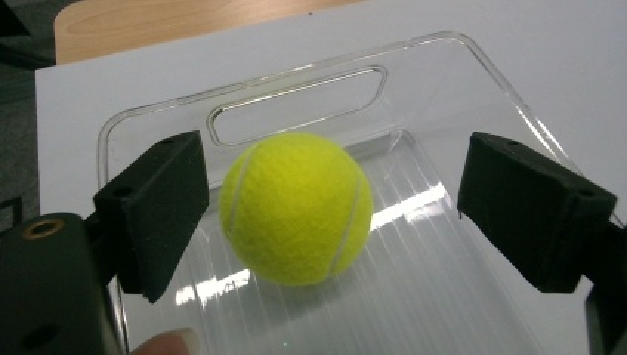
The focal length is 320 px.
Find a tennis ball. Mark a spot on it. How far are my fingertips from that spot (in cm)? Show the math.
Where the fingertips would meet: at (327, 163), depth ~ 10.8 cm
Tennis ball: at (295, 194), depth ~ 11.5 cm
Ahead = object depth - fingertip depth = 11.5 - 10.8 = 0.7 cm
Right of the fingertips ~ -1.1 cm
Down from the fingertips ~ 1.1 cm
Total distance = sqrt(ahead**2 + right**2 + down**2) = sqrt(0.7**2 + (-1.1)**2 + 1.1**2) = 1.7 cm
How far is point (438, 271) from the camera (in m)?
0.171
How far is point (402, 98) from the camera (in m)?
0.220
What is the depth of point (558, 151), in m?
0.208
